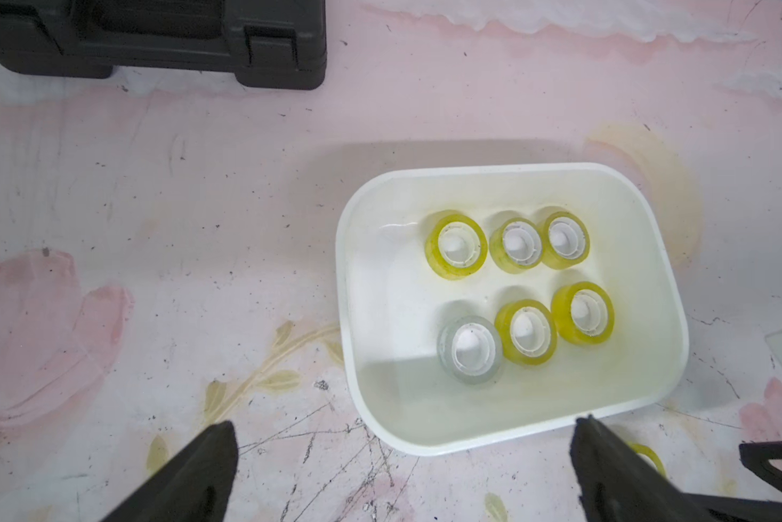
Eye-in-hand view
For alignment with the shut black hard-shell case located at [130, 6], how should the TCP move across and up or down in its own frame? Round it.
20 cm to the left, 11 cm up.
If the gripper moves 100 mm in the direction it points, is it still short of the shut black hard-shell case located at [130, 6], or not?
Yes.
